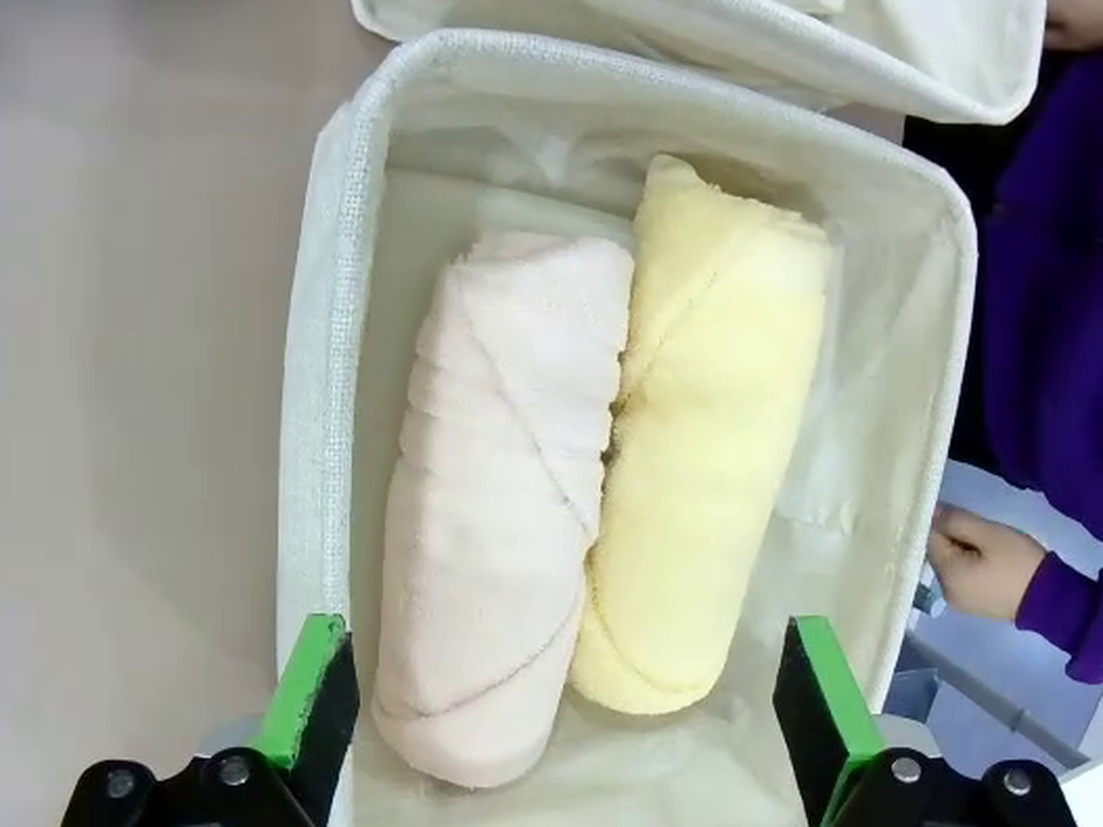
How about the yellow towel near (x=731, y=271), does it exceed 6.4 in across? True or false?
false
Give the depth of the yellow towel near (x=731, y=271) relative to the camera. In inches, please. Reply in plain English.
The camera sees the yellow towel near (x=731, y=271) at a depth of 9.9 in.
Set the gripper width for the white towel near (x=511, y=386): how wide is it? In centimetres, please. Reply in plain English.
The true width of the white towel near (x=511, y=386) is 7.8 cm.
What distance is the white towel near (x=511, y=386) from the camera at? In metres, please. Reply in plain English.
The white towel near (x=511, y=386) appears at a camera distance of 0.252 m.
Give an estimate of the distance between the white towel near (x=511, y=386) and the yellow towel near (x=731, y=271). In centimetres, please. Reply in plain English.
In the real scene, the white towel near (x=511, y=386) and the yellow towel near (x=731, y=271) are separated by 8.5 cm, point to point.
